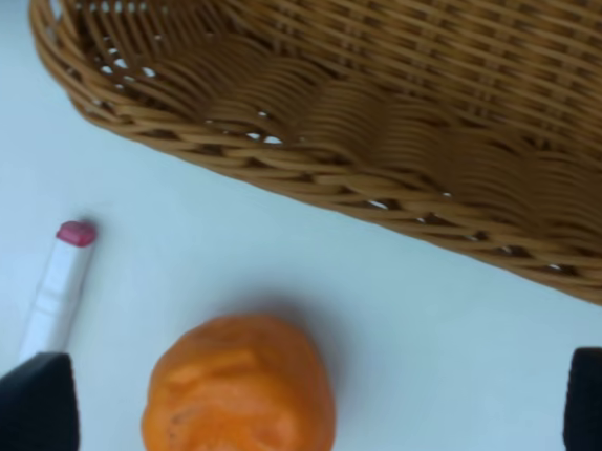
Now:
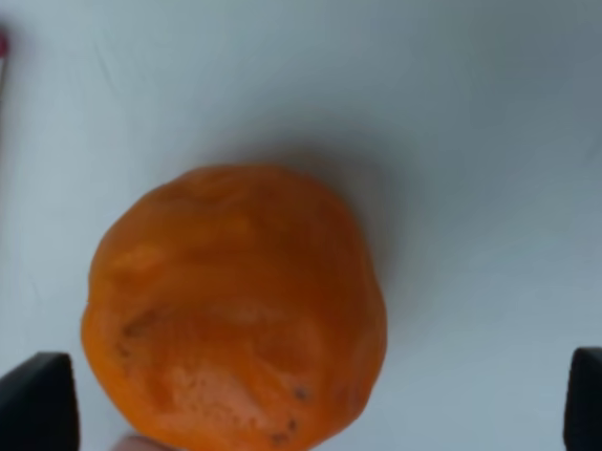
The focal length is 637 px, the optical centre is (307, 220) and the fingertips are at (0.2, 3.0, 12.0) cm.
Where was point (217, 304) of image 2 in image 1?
[230, 404]
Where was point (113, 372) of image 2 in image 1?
[163, 449]
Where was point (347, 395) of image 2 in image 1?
out of view
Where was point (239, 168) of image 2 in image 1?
[243, 318]
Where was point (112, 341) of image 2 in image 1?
[164, 427]
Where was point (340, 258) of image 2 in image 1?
[306, 375]
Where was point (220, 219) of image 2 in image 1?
[233, 351]
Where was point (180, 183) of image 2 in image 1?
[207, 327]
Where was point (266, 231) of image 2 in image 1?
[262, 359]
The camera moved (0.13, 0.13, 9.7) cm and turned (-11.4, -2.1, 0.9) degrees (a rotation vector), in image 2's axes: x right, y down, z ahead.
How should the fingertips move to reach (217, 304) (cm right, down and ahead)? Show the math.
In image 1: (230, 404)
Lens distortion: small
Without the rotation = (230, 404) rotated by (11.4, 2.1, -0.9) degrees = (258, 273)
Shift in x = 258 - 217 = 41 px
Pixels from centre = 258 - 307 = -49 px
Depth = (focal length * move right - pixels from centre * move ahead) / shift = (637 * 0.13 - (-49) * 9.7) / 41 = (82.81 - (-475.3)) / 41 = 558.11 / 41 = 13.6 cm
Right of the camera = (x - centre x) * depth / focal length = (217 - 307) * 13.6 / 637 = -1.9 cm
Down from the camera = (y - centre y) * depth / focal length = (304 - 220) * 13.6 / 637 = 1.8 cm
From the fingertips = (right, down, depth) - fingertips = (-1.9, 1.8, 13.6) - (0.2, 3.0, 12.0) = (-2.1, -1.2, 1.6) cm
Is that point where the fingertips would close? no
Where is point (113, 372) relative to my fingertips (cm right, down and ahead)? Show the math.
In image 1: (163, 449)
Lens distortion: small
Without the rotation = (163, 449) rotated by (11.4, 2.1, -0.9) degrees = (196, 315)
Shift in x = 196 - 113 = 83 px
Pixels from centre = 196 - 307 = -111 px
Depth = (focal length * move right - pixels from centre * move ahead) / shift = (637 * 0.13 - (-111) * 9.7) / 83 = (82.81 - (-1076.7)) / 83 = 1159.51 / 83 = 14.0 cm
Right of the camera = (x - centre x) * depth / focal length = (113 - 307) * 14.0 / 637 = -4.3 cm
Down from the camera = (y - centre y) * depth / focal length = (372 - 220) * 14.0 / 637 = 3.3 cm
From the fingertips = (right, down, depth) - fingertips = (-4.3, 3.3, 14.0) - (0.2, 3.0, 12.0) = (-4.5, 0.3, 2.0) cm
Is that point where the fingertips would close? no
